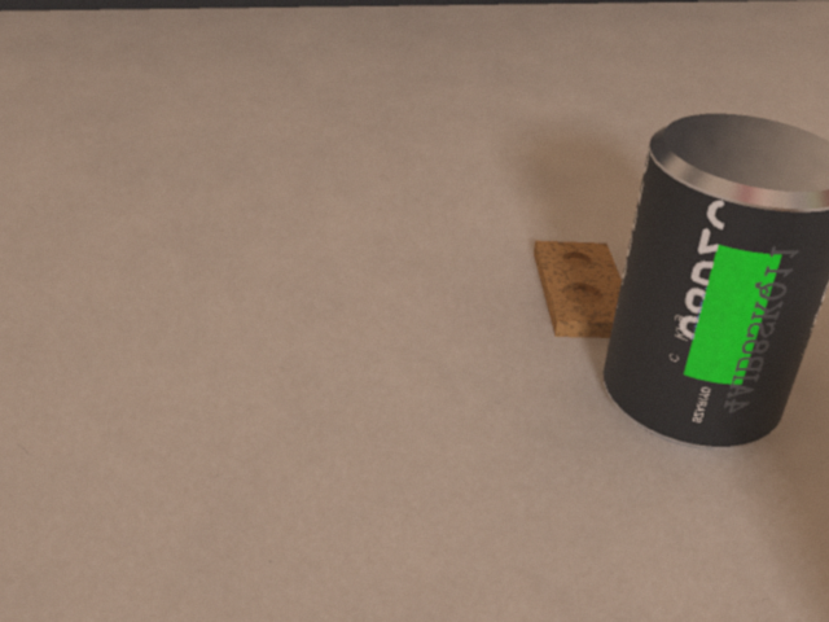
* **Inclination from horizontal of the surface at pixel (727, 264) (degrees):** 90 degrees
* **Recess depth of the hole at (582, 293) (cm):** 0.4cm
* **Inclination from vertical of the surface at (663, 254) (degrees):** 0 degrees
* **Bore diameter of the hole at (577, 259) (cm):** 1.4cm
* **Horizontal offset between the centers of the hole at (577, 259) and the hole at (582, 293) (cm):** 3.1cm
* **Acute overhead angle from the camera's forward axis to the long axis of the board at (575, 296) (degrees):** 3 degrees
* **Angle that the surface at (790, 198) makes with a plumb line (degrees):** 46 degrees
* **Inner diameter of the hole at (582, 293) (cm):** 1.9cm
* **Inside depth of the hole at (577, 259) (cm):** 0.4cm
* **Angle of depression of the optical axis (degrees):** 34 degrees
